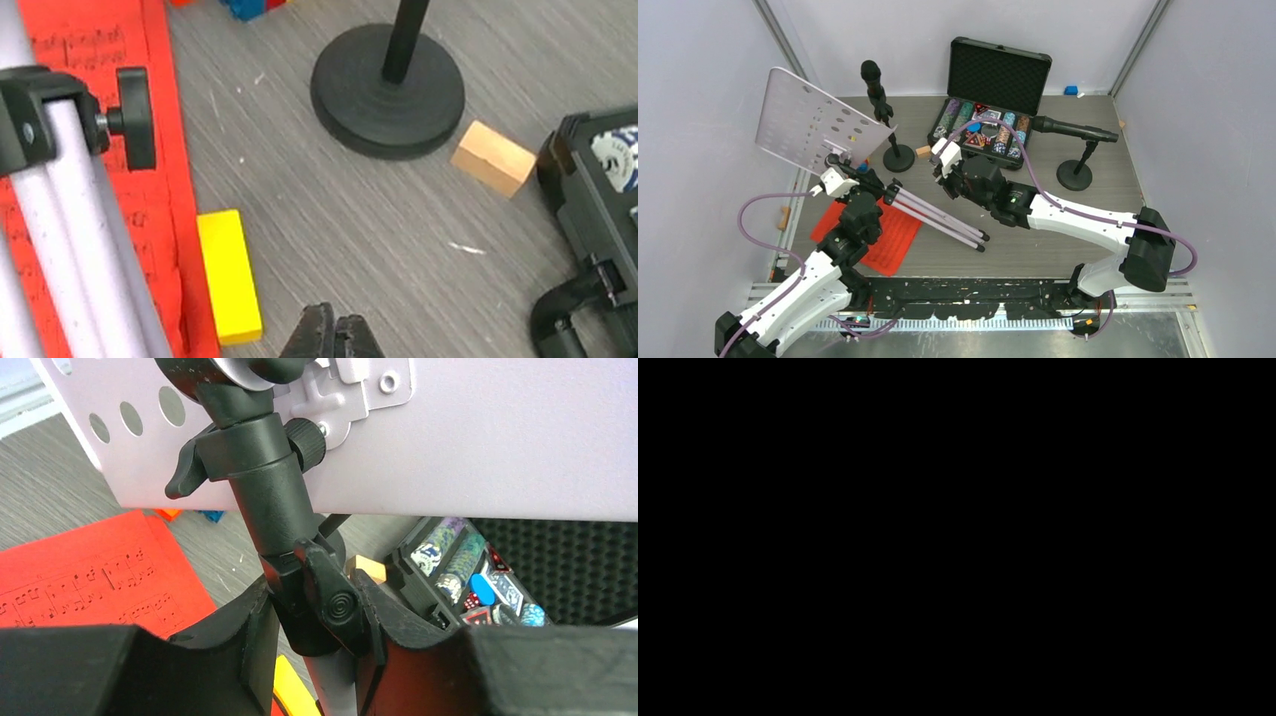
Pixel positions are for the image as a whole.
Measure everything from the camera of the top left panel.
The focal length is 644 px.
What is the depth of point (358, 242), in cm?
41.4
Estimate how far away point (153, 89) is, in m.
0.437
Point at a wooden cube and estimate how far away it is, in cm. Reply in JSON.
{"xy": [494, 158], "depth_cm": 42.5}
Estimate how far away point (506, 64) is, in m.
0.489
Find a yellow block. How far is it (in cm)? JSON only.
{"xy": [227, 275], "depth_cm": 36.7}
